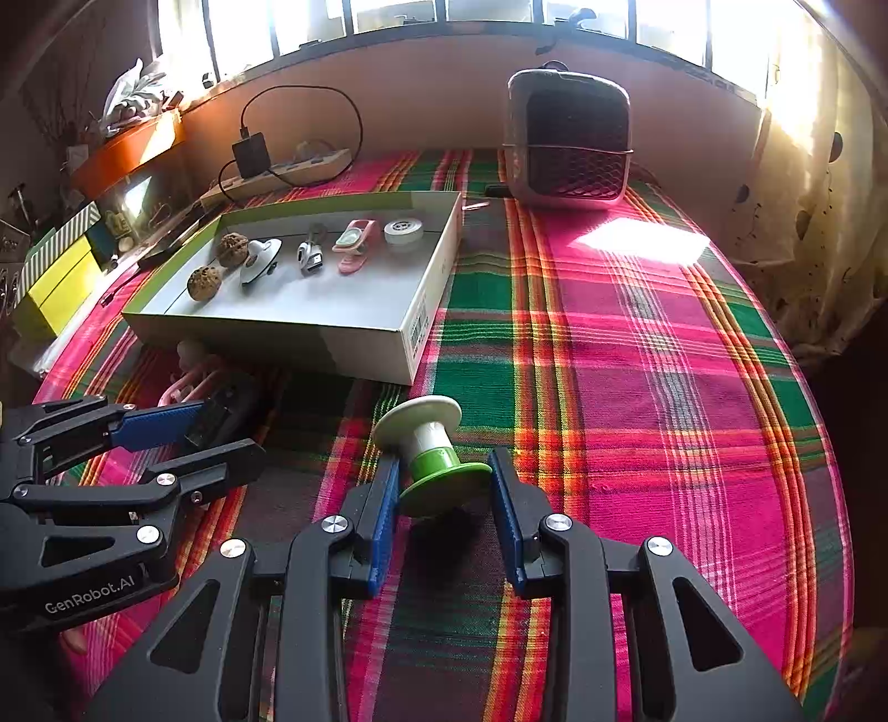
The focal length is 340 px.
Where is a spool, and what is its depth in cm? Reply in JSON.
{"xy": [417, 427], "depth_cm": 11.3}
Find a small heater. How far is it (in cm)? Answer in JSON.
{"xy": [569, 136], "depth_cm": 21.6}
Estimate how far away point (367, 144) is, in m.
0.452
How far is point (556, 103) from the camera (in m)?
0.197
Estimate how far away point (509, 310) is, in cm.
18.8
